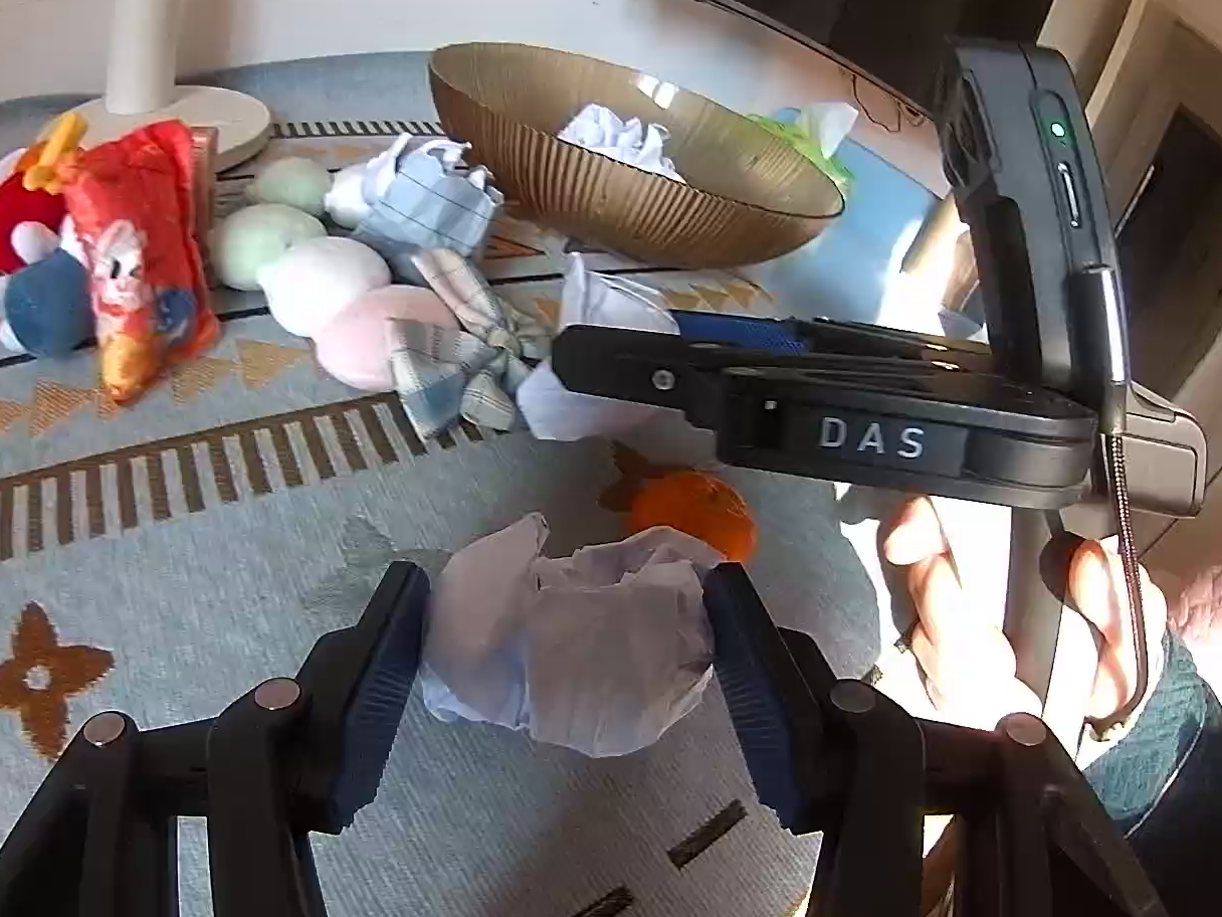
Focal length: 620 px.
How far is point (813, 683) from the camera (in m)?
0.077
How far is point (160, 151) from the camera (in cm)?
15.6
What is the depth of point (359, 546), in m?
0.161
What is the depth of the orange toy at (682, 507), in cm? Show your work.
Real span ≈ 3.7 cm
Opposite edges: (634, 494), (756, 527)
Span in pixels = sqrt((756 - 634)^2 + (527 - 494)^2) = 126 px
Distance = focal length * real span / span in pixels = 620 * 3.7 / 126 = 18.2 cm
